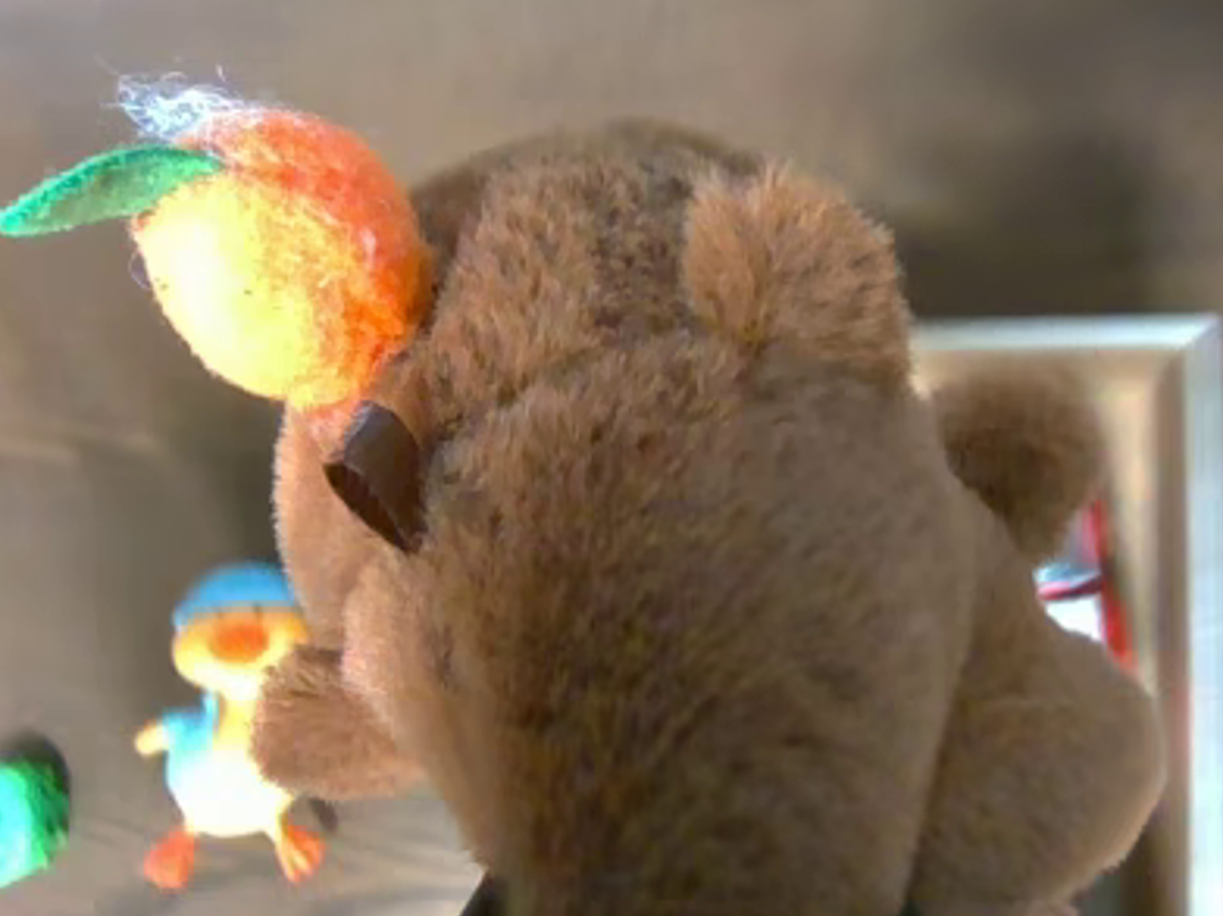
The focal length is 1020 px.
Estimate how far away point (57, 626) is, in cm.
49.4
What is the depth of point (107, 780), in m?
0.475
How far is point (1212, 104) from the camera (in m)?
0.350
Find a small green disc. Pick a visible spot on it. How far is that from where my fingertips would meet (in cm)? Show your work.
Where the fingertips would meet: at (683, 830), depth ≈ 9.5 cm
Small green disc: at (1, 820), depth ≈ 46.1 cm
Forward = object depth - fingertip depth = 46.1 - 9.5 = 36.6 cm
Right of the fingertips ≈ -31.3 cm
Down from the fingertips ≈ 13.2 cm
Distance = sqrt(forward^2 + right^2 + down^2) = sqrt(36.6^2 + (-31.3)^2 + 13.2^2) = 49.9 cm
